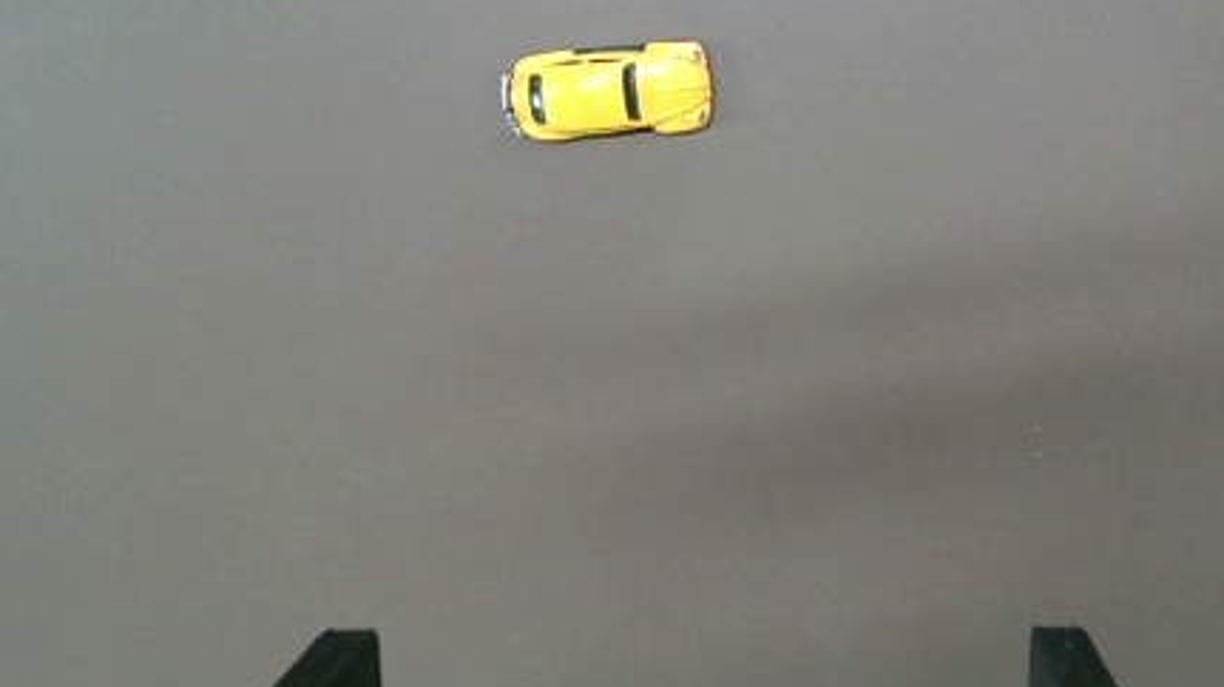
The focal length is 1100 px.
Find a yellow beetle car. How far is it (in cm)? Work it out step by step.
Position in the image: (572, 92)
Edges: (500, 98), (710, 84)
Size in pixels = sqrt((710 - 500)^2 + (98 - 84)^2) = 210 px
Actual size ≈ 11.0 cm
Distance from the camera = focal length * actual size / size in pixels = 1100 * 11.0 / 210 = 57.6 cm
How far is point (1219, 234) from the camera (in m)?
0.59
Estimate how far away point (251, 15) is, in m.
0.59
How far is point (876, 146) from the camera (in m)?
0.59
